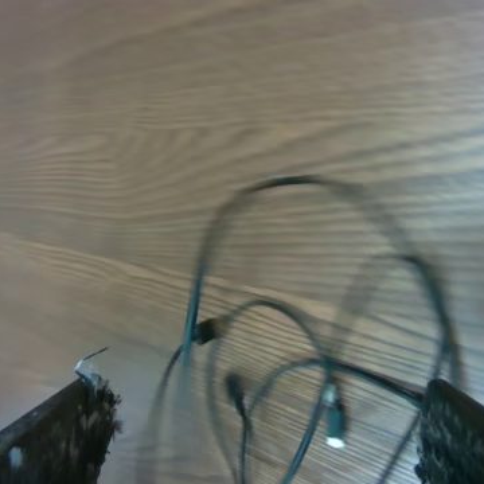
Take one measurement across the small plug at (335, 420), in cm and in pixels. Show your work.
Actual size ≈ 4.5 cm
Endpoints: (331, 382), (338, 447)
Size in pixels = √((338 − 331)² + (447 − 382)²) = 65 px
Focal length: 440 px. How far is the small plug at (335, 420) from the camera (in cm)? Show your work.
Distance from the camera = focal length × actual size / size in pixels = 440 × 4.5 / 65 = 30.5 cm
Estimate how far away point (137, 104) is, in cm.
40.1
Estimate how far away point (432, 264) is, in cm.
25.3
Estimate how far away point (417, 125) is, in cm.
25.5
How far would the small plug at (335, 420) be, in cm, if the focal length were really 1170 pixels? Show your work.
Distance from the camera = focal length × actual size / size in pixels = 1170 × 4.5 / 65 = 81.0 cm
